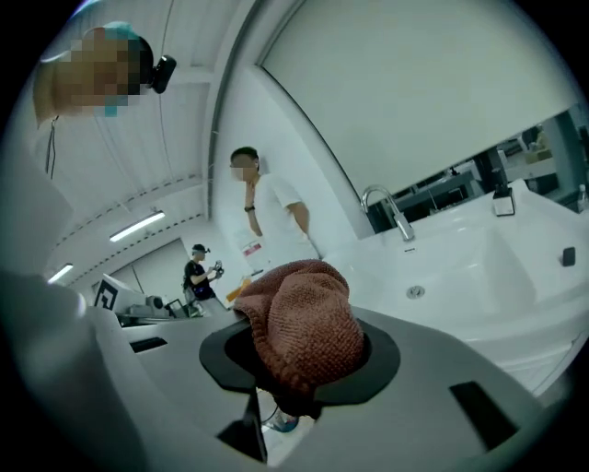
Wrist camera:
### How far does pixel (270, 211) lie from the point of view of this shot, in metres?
roughly 0.933 metres

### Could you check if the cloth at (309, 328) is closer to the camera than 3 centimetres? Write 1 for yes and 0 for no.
0

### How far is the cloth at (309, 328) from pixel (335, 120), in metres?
roughly 0.979 metres

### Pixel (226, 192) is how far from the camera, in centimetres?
roughly 190.5 centimetres

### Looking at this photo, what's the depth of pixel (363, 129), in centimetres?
roughly 60.2 centimetres

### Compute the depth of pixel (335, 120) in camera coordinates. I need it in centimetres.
roughly 68.0 centimetres

